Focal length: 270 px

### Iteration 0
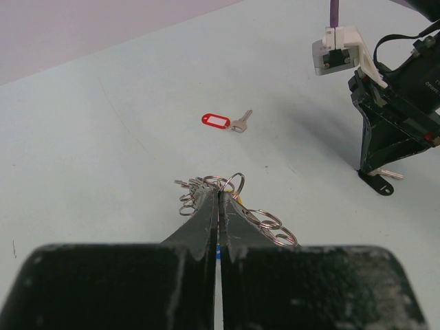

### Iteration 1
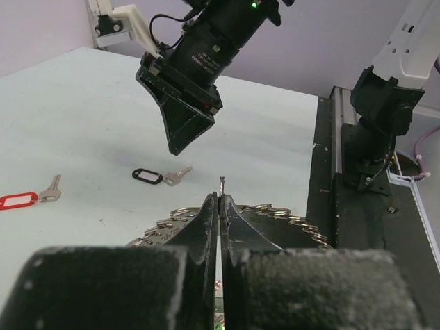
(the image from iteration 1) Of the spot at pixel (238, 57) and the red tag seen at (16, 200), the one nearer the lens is the red tag seen at (16, 200).
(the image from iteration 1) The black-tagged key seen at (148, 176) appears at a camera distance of 41.0 cm.
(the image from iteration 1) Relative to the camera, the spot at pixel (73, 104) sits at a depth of 55.6 cm.
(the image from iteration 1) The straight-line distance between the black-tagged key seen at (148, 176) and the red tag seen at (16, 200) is 17.0 cm.
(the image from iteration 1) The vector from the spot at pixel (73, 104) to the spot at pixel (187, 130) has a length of 34.8 cm.
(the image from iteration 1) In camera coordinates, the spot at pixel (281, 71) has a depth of 75.3 cm.
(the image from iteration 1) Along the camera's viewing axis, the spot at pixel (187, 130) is 33.9 cm out.
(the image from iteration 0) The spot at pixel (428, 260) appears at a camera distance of 28.8 cm.
